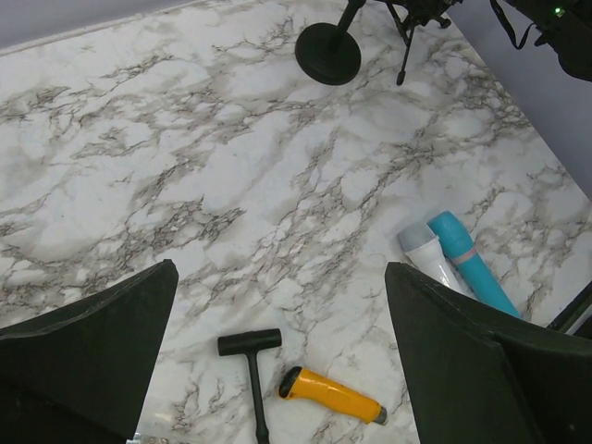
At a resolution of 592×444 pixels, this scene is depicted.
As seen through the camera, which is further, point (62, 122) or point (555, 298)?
point (555, 298)

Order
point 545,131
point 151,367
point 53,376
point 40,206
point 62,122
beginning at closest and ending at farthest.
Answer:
1. point 53,376
2. point 151,367
3. point 40,206
4. point 62,122
5. point 545,131

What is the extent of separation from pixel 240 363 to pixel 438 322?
0.368 m

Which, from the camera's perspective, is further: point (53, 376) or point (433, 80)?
point (433, 80)

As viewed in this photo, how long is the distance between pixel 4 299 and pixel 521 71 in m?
0.865

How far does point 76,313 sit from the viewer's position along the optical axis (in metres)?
0.092

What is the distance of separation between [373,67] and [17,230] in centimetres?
55.6

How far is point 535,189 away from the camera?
24.42 inches

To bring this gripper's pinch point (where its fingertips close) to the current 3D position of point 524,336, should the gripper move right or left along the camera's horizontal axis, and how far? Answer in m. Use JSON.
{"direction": "right", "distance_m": 0.052}

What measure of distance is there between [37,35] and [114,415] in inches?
22.19

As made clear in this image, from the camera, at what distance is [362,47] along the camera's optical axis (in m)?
0.614

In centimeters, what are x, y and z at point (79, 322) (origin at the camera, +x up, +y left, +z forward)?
(-2.3, 5.3, 8.6)

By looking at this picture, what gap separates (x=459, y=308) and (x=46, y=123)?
1.707ft

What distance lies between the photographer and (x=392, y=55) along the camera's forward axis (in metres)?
0.626

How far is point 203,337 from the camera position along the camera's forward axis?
0.418 meters

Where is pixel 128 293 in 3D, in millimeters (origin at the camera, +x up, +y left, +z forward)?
(-20, 51, 109)

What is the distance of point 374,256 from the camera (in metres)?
0.504

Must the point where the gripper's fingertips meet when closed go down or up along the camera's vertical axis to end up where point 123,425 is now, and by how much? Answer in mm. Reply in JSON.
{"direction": "down", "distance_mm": 39}

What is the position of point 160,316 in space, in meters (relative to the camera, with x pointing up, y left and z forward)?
(-0.034, 0.051, 0.134)

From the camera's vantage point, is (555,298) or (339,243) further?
(555,298)

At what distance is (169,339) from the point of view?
0.408m

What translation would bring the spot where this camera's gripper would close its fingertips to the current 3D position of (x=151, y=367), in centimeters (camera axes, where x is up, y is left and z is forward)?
(-3.1, 4.5, -2.3)

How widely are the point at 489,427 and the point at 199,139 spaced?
0.478 meters

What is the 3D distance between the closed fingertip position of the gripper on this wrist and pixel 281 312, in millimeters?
313

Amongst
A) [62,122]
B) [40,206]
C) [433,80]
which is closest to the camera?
[40,206]

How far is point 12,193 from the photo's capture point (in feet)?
1.349

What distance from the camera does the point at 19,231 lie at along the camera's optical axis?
1.318 feet
